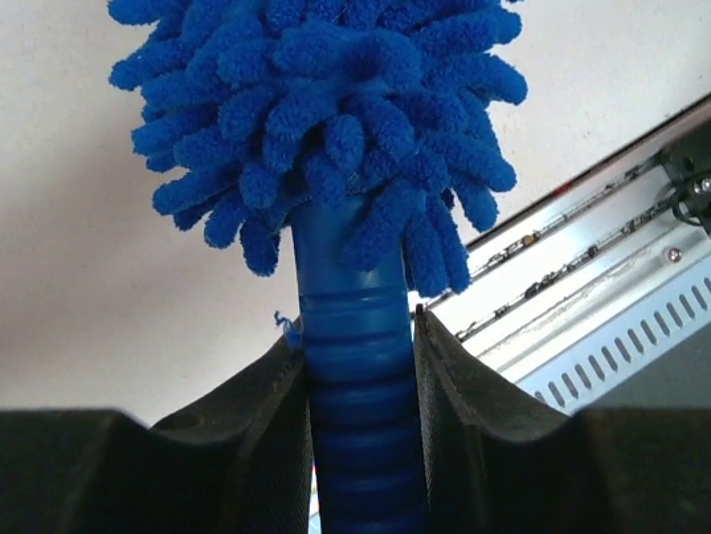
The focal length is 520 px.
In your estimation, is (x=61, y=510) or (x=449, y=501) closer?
(x=61, y=510)

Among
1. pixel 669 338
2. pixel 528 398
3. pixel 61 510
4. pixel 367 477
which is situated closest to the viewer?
pixel 61 510

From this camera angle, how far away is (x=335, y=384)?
0.374ft

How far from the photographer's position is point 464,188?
11.1cm

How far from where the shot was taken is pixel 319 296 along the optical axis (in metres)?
0.116

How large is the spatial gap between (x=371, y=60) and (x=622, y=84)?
0.325 meters

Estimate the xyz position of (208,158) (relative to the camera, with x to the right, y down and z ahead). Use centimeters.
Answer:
(-3.0, -2.3, 10.8)

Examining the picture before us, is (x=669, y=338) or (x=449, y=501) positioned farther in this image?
(x=669, y=338)

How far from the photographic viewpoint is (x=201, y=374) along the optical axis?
0.329 metres

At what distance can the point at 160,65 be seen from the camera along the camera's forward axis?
111mm

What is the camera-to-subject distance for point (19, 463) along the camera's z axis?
1.28 inches

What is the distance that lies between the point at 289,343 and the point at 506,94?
71 millimetres

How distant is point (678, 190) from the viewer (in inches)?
13.69

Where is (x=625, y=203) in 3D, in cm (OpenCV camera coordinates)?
(18.5, -4.4, 34.8)

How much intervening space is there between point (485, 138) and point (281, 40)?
0.045 metres

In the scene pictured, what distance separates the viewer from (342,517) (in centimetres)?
11.4

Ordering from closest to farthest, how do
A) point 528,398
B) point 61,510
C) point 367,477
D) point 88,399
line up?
point 61,510, point 528,398, point 367,477, point 88,399

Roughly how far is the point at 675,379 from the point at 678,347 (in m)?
0.022

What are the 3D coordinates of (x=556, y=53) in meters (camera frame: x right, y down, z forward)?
(0.138, -0.146, 0.348)

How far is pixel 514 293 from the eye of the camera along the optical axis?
0.343m

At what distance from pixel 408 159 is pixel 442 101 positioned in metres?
0.013

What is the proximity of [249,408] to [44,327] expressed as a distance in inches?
11.77

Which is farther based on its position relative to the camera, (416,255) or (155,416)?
(155,416)
